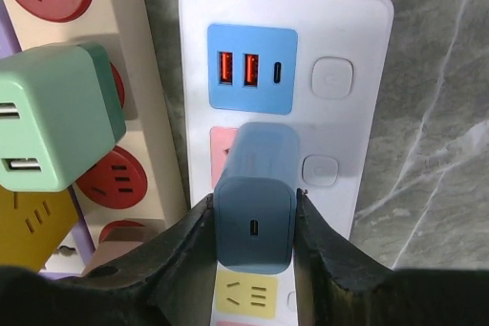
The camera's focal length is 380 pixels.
If the gripper were lined up over the white power strip but meant to reach the green charger, which way should it shift in the image, left or right?

left

If a cover slid in from the right edge of the image, would the white power strip be hidden before or after the blue plug?

before

A vertical partition drawn in the image halfway between the green charger and the blue plug splits the picture in two. Which part holds the blue plug: left or right?

right

If the robot collected items in top-down order as shown in the photo, which of the blue plug or the green charger would be collected later?

the blue plug

